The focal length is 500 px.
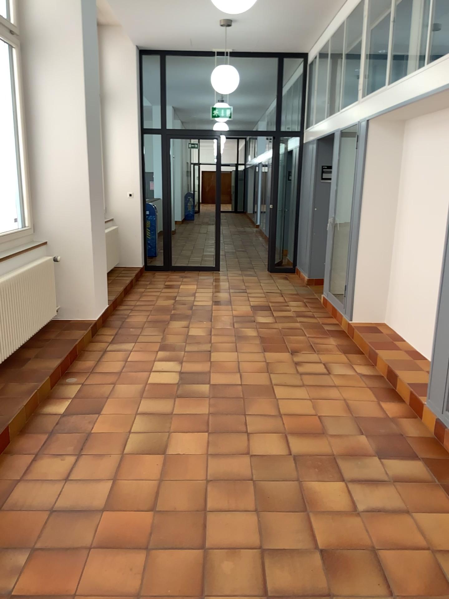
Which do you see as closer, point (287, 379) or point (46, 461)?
point (46, 461)

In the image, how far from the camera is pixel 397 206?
4.85m

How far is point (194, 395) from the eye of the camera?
3.68 m

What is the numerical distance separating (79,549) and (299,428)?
1573mm

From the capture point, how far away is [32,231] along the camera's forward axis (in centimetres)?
485

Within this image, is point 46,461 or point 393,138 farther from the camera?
point 393,138

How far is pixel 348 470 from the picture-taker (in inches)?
109

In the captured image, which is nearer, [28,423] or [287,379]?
[28,423]

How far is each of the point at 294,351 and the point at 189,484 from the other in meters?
2.25

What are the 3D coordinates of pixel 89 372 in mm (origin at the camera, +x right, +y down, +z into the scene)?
(-1102, 647, 4055)

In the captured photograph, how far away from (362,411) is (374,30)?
3357 mm

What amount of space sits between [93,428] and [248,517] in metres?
1.26

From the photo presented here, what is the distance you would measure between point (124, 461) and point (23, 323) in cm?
179

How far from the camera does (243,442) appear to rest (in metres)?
3.04

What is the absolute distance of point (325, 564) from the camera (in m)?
2.09

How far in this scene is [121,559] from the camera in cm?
209

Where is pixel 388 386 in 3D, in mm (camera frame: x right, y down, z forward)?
(1284, 726, 3865)

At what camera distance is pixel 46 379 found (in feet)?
12.3

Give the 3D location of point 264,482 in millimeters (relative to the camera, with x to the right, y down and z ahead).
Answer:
(217, 1009, 2645)

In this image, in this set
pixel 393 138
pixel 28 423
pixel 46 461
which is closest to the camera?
pixel 46 461

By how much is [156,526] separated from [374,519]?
103 cm

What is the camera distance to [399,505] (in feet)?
8.14

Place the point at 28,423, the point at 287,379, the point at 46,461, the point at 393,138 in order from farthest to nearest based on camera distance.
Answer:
the point at 393,138, the point at 287,379, the point at 28,423, the point at 46,461
